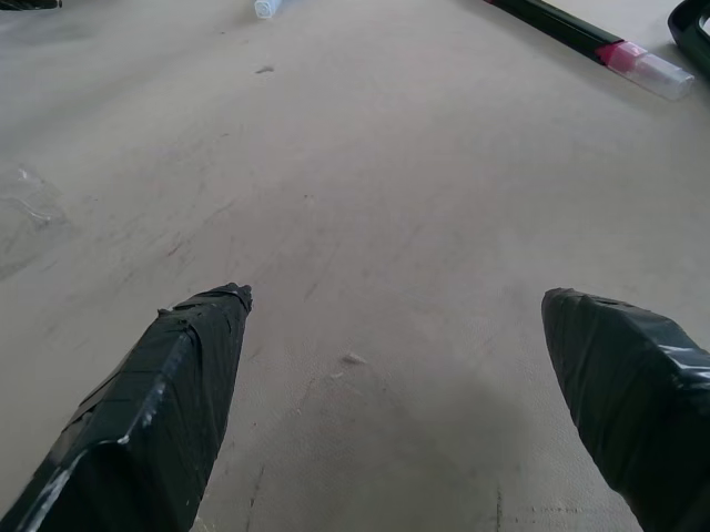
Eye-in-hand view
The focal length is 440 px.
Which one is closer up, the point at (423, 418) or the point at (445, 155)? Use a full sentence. Depth-wise, of the point at (423, 418) and the point at (445, 155), the nearer is the point at (423, 418).
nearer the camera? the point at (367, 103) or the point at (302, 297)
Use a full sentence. Depth-wise, of the point at (367, 103) and the point at (302, 297), the nearer is the point at (302, 297).
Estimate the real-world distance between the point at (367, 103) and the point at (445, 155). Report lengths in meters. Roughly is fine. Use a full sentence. From the point at (367, 103) to the point at (445, 155) it is 0.05 m.
